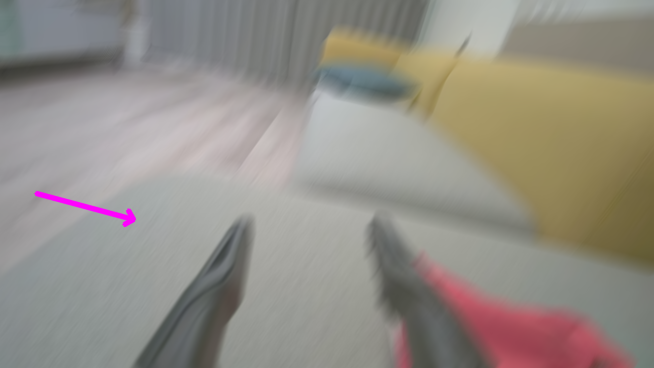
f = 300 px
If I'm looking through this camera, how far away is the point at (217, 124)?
Looks like 5.8 ft.

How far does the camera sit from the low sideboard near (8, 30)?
4.9 ft from the camera.

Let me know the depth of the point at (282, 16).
Roughly 11.1 ft.

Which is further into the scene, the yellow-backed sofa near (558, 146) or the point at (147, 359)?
The yellow-backed sofa near (558, 146) is more distant.

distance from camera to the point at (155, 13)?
11.0 ft.

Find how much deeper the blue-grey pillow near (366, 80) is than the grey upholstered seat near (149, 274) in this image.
Depth difference is 4.7 ft.

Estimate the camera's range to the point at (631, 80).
Its depth is about 2.2 ft.

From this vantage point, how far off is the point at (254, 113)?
It's roughly 7.2 ft from the lens.

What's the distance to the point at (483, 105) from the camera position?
3.7 ft from the camera.

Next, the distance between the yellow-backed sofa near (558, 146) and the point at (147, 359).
I get 3.0 ft.

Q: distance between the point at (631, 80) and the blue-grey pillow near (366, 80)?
3.8 ft

